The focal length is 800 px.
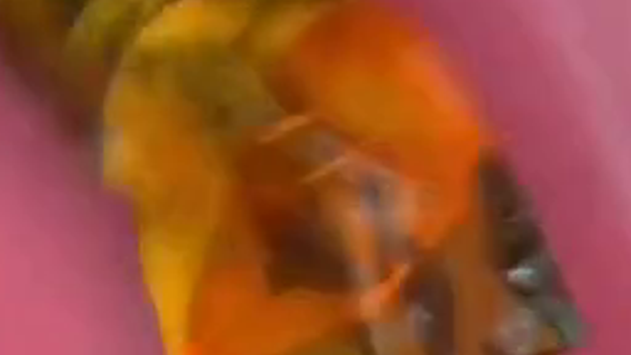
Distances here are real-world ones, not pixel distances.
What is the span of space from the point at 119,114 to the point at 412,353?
0.239ft

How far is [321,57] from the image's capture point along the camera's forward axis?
146 mm

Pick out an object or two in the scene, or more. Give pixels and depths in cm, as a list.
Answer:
- orange-red packets (321, 235): 15.1 cm

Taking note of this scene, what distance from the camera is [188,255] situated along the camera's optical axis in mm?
149

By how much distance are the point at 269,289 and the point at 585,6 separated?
3.10 inches

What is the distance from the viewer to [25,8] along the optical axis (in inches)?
5.85

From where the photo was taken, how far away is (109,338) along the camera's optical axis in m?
0.167

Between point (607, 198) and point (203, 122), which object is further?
point (607, 198)

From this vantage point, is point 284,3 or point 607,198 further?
point 607,198

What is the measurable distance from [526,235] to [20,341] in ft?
0.349

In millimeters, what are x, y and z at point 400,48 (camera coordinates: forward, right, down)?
(149, 14, -22)

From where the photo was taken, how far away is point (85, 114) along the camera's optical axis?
0.157m

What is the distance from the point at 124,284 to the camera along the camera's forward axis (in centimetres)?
16.6

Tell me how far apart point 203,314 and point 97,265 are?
29mm

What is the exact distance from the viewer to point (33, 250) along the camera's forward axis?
6.38 inches

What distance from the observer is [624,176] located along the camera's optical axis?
17.1 cm

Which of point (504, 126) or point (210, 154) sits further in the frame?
point (504, 126)

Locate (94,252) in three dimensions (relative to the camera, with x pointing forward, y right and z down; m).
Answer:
(0.163, -0.046, 0.015)
